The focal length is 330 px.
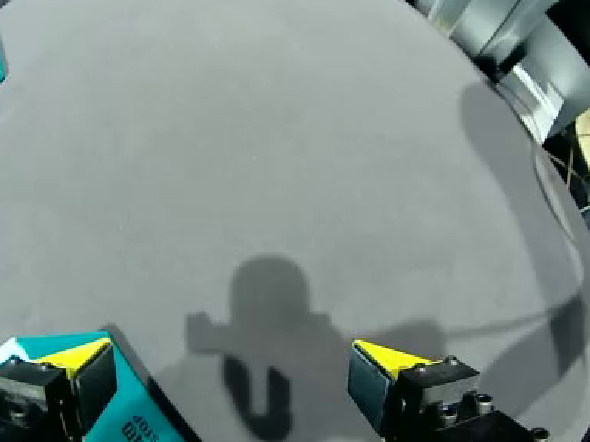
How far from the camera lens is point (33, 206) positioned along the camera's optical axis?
27.3cm

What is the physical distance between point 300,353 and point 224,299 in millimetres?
85

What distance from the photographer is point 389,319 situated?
0.993 ft

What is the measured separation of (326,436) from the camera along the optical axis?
0.263m

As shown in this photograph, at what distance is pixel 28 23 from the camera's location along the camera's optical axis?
0.339 meters

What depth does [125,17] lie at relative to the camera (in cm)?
35.9

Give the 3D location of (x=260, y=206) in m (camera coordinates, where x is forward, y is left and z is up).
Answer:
(0.312, 0.033, 0.014)

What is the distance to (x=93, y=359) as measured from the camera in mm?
78

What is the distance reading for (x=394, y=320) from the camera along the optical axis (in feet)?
0.994

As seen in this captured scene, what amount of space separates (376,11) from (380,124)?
0.223m

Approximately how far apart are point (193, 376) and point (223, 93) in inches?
11.62

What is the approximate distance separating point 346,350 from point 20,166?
16.33 inches

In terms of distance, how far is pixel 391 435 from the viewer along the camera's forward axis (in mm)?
75

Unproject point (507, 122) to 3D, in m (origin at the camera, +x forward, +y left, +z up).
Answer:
(0.405, -0.328, 0.147)

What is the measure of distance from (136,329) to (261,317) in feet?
0.384

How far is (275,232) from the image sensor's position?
12.11 inches

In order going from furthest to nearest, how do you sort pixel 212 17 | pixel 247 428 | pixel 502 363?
1. pixel 212 17
2. pixel 502 363
3. pixel 247 428

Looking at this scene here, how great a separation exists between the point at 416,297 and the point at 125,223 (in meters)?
0.299

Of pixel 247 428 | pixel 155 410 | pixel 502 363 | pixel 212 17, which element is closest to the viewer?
pixel 155 410

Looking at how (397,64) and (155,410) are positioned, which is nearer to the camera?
(155,410)

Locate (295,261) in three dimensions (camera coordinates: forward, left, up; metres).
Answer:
(0.303, -0.001, -0.038)

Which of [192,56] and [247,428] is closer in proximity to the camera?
[247,428]

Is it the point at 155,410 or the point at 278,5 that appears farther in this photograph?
the point at 278,5
